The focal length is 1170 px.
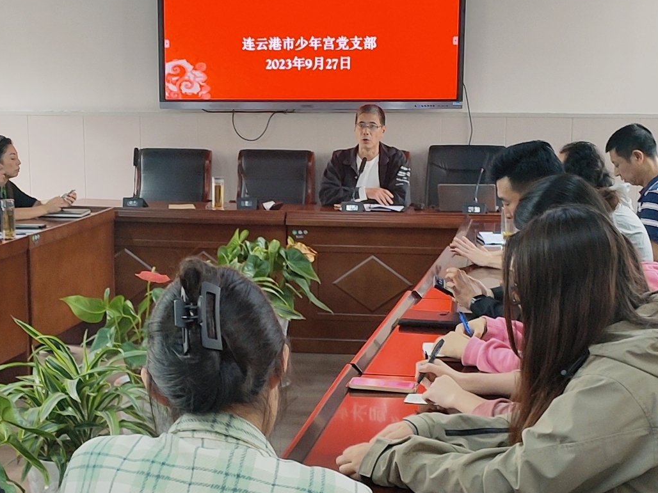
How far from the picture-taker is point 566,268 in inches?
74.3

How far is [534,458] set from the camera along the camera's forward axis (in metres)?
1.72

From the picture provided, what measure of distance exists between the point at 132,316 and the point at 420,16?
15.9 feet

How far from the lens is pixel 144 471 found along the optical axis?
115 centimetres

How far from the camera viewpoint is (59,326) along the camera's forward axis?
212 inches

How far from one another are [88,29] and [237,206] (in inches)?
73.8

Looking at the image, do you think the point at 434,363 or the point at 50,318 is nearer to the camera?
the point at 434,363

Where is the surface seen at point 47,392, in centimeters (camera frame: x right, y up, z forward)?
(-45, -23, 186)

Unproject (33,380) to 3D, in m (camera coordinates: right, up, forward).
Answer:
(-0.48, -0.22, 1.87)

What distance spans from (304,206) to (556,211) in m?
4.74

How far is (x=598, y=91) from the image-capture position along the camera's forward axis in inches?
276

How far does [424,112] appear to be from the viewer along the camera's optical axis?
23.4ft

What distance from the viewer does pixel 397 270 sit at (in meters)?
5.68

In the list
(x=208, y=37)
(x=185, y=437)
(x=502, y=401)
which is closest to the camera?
(x=185, y=437)

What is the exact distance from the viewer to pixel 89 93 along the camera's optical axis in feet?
24.4

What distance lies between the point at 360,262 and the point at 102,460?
454cm

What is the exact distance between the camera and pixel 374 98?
704 centimetres

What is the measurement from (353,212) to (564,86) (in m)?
1.92

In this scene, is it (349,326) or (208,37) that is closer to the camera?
(349,326)

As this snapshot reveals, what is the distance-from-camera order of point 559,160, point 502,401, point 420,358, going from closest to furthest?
point 502,401 < point 420,358 < point 559,160

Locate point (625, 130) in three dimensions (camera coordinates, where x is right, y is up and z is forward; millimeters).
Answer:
(1209, 469, 4888)

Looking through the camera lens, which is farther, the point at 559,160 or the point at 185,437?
the point at 559,160

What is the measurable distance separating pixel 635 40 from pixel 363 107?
1693 millimetres
